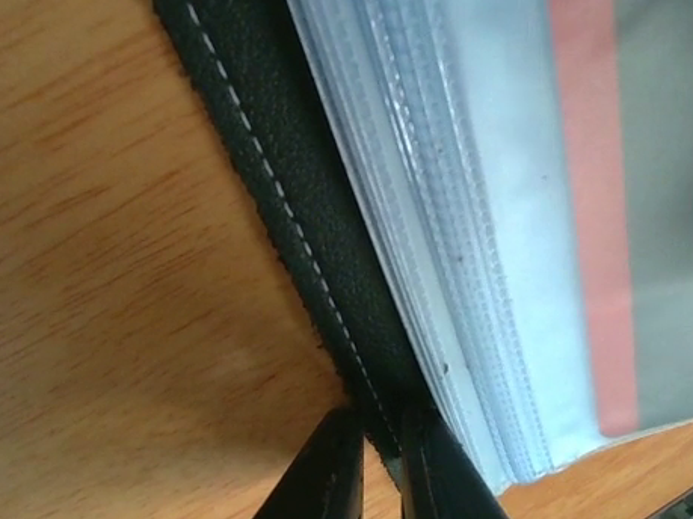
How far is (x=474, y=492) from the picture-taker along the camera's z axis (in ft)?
0.22

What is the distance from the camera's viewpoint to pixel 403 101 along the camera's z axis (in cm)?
5.9

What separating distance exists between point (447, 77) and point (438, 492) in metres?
0.04

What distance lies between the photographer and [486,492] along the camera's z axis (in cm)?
6.6

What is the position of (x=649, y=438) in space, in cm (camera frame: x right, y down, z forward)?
(6.8, 4.0, 12.9)

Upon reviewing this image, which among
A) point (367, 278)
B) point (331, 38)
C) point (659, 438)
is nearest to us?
point (331, 38)

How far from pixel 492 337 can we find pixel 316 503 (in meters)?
0.03

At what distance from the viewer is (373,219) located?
6.8cm

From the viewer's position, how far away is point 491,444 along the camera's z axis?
9.4 cm

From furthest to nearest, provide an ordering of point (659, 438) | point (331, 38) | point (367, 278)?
point (659, 438)
point (367, 278)
point (331, 38)

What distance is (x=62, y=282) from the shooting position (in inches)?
2.75

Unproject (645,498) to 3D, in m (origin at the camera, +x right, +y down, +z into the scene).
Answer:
(0.074, 0.059, 0.144)

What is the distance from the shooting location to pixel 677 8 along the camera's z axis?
0.06m

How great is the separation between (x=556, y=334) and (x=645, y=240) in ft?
0.06

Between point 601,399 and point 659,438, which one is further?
point 659,438

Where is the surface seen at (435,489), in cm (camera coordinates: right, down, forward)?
(1.0, 2.6, 6.8)

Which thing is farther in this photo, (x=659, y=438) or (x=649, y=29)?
(x=659, y=438)

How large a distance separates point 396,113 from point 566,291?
0.04 meters

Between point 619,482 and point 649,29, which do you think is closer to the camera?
point 649,29

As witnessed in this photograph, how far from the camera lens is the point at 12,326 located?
7.1 centimetres

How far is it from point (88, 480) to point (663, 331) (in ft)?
0.28

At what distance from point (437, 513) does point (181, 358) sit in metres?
0.04

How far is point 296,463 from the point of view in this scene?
74 millimetres
